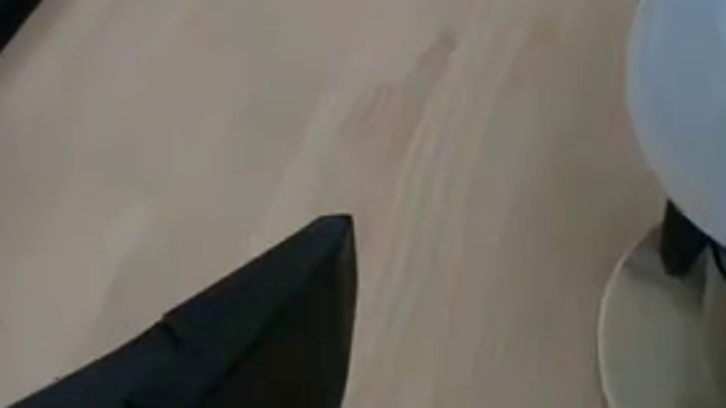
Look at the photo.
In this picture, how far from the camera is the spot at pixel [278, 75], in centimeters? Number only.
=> 36.1
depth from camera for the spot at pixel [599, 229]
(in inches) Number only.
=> 10.9
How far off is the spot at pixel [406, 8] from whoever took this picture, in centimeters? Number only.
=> 35.8
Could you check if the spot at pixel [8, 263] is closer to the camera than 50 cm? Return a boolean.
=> true
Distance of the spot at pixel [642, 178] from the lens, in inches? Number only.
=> 11.1
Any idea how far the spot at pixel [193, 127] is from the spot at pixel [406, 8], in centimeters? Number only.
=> 10.3
